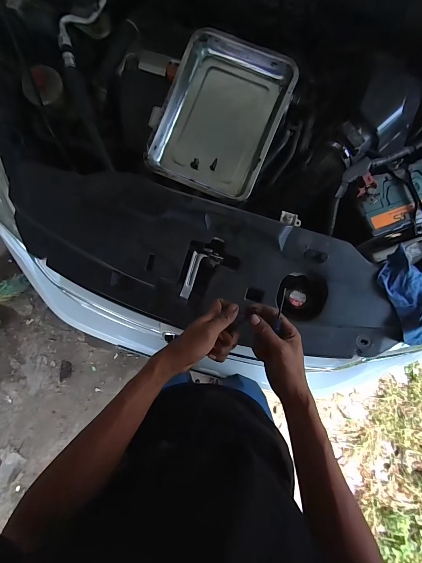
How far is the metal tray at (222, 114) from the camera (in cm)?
68.2
